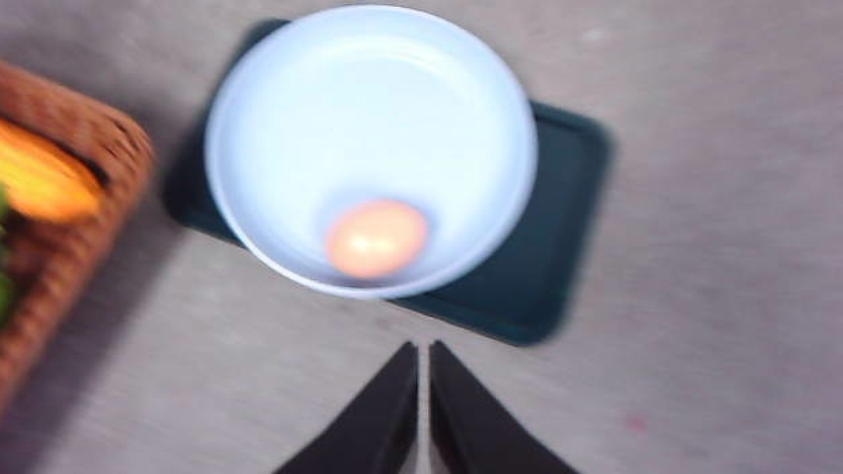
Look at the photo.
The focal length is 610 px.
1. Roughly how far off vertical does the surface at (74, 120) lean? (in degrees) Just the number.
21
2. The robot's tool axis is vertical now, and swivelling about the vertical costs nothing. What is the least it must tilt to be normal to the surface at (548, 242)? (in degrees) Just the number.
6
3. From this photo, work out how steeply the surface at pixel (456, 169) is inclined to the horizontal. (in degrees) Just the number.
17
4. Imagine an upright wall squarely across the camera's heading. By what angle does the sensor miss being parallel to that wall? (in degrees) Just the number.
70
